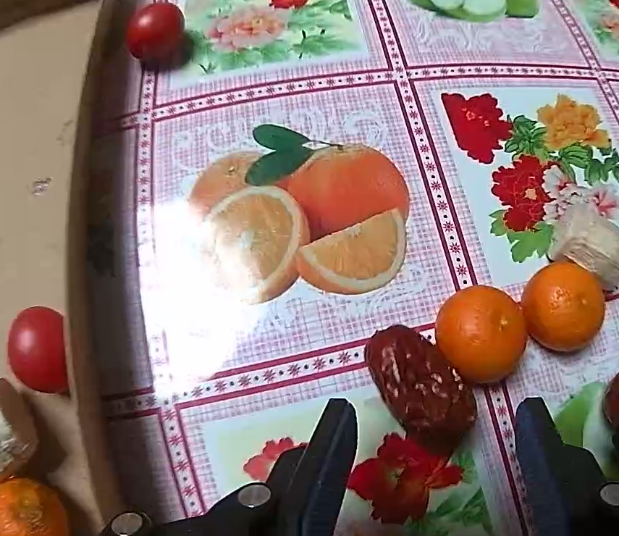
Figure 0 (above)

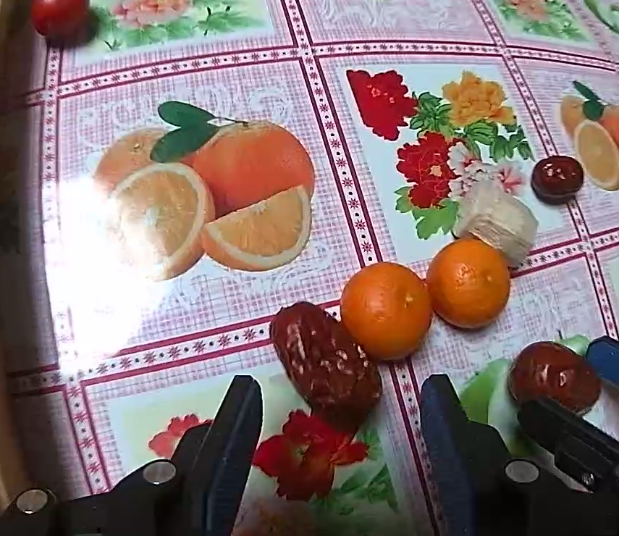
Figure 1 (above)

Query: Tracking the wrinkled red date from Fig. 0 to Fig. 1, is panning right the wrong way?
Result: yes
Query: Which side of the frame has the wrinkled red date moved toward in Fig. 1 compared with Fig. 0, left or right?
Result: left
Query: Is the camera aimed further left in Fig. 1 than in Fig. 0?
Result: no
